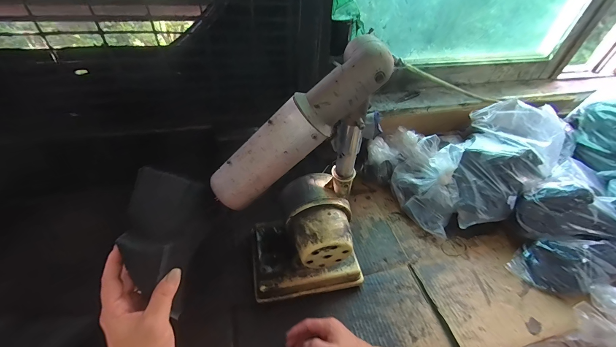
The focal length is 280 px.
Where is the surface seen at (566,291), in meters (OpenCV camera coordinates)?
(0.530, 0.240, 0.567)

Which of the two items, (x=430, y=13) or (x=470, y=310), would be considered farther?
(x=430, y=13)

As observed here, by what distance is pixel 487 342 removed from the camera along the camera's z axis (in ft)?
1.662

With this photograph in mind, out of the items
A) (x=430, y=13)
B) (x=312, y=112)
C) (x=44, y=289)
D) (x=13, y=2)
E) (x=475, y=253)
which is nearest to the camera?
(x=312, y=112)

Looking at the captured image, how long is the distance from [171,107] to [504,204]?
775 mm

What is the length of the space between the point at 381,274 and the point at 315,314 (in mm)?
167

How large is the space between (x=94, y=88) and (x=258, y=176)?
1.412 feet

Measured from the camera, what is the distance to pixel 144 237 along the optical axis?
0.312 meters

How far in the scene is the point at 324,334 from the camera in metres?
0.456

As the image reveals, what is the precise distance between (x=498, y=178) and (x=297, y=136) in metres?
0.561

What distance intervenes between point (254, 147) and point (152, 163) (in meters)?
0.404

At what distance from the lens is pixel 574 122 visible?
84.3 cm

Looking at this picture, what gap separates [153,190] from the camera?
1.174ft

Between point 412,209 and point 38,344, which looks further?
point 412,209

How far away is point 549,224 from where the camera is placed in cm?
60.2

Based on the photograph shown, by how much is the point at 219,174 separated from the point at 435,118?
714 mm

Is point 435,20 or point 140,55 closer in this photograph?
point 140,55

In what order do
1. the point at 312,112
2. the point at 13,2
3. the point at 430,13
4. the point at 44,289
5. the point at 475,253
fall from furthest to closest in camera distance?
the point at 430,13 > the point at 475,253 > the point at 44,289 > the point at 13,2 > the point at 312,112

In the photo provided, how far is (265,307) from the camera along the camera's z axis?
1.793 feet

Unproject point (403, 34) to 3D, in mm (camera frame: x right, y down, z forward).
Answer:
(255, -369, 736)

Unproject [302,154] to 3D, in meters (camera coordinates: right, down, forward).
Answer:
(-0.007, -0.023, 0.334)

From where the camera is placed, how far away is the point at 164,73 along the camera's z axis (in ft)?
1.810

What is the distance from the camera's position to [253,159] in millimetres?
338
